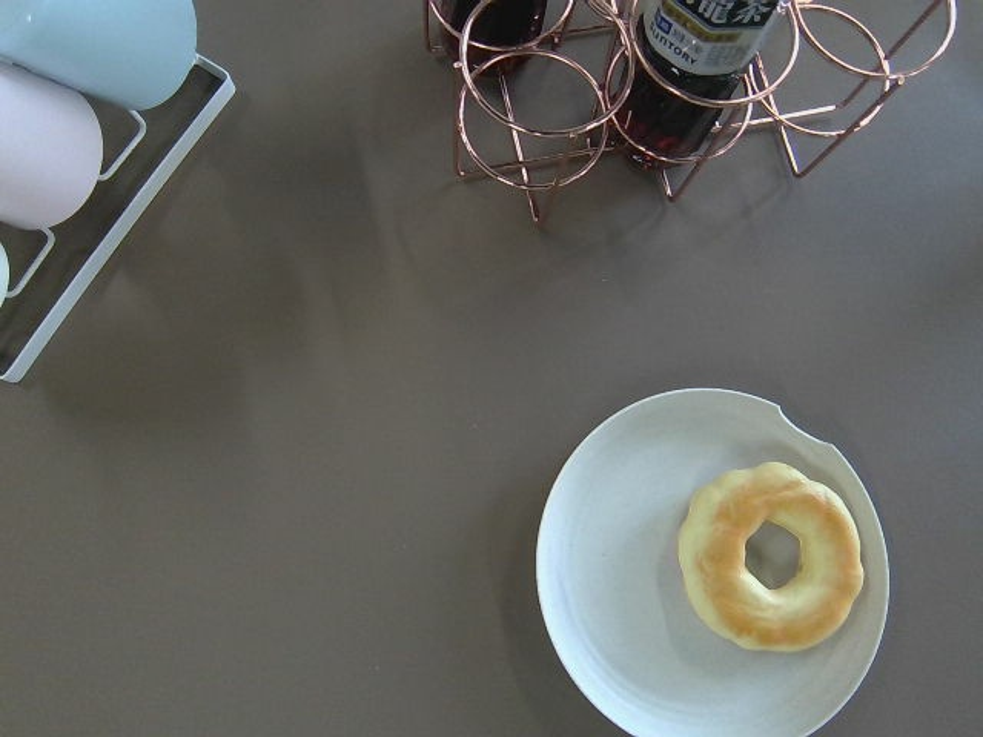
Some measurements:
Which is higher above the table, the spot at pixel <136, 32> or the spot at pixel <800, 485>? spot at pixel <136, 32>
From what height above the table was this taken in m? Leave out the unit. 0.425
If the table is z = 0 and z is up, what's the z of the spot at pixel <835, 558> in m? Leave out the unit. 0.027
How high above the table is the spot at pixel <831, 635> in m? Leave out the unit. 0.018
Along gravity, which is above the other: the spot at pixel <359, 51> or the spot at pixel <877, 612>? spot at pixel <877, 612>
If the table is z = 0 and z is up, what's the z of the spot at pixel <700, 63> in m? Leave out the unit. 0.098
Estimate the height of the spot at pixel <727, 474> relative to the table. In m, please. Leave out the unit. 0.017
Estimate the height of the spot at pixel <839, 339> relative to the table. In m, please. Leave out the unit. 0.000
